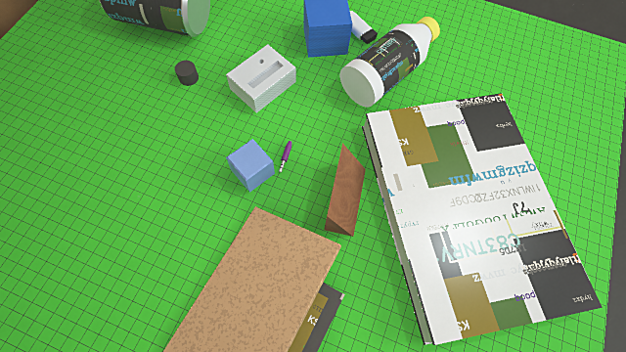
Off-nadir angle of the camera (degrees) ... 24
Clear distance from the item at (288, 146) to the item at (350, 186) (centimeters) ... 5
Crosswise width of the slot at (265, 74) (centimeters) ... 1
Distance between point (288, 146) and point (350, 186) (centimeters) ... 9
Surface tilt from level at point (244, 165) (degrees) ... 1
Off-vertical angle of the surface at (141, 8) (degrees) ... 21
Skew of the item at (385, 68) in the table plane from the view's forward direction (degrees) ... 42
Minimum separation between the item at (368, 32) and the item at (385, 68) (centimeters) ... 2
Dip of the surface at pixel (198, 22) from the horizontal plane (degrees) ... 90
